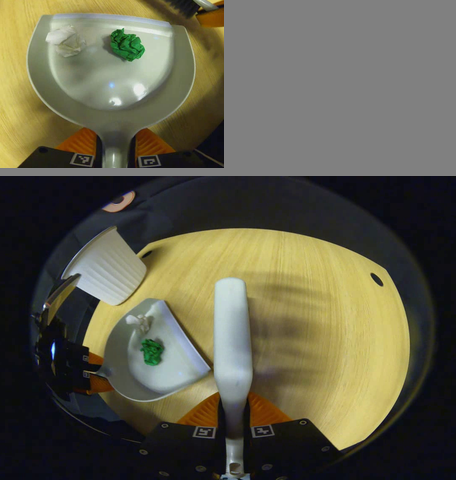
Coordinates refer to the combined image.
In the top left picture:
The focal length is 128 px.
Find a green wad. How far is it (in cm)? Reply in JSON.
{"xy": [127, 44], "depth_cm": 14.9}
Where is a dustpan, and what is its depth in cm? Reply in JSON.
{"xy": [111, 84], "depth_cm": 15.8}
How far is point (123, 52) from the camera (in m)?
0.154
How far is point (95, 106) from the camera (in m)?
0.147
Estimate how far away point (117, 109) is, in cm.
14.8
